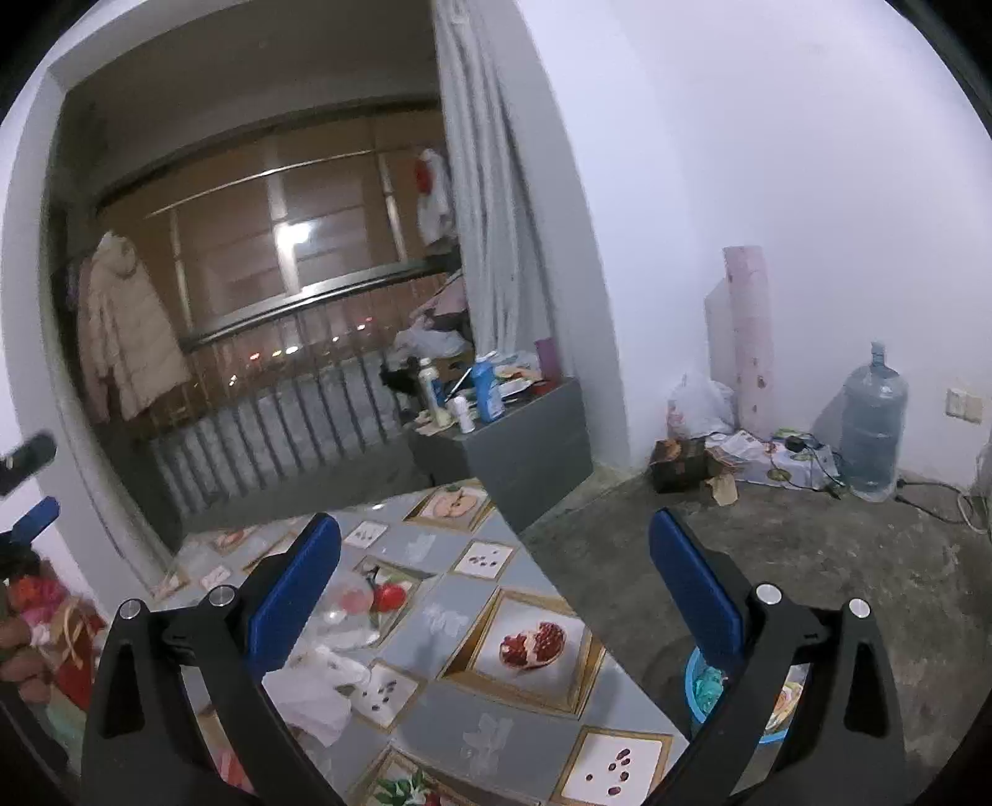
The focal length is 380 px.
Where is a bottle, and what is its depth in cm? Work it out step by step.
Pixel: (483, 376)
Edges: (477, 356), (494, 420)
Apparent size = sqrt((494 - 477)**2 + (420 - 356)**2) = 66 px
Real size ~ 19.9 cm
Depth = focal length * real size / apparent size = 380 * 19.9 / 66 = 114.6 cm
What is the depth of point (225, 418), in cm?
203.7
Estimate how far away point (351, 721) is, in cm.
23.6
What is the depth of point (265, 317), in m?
2.068
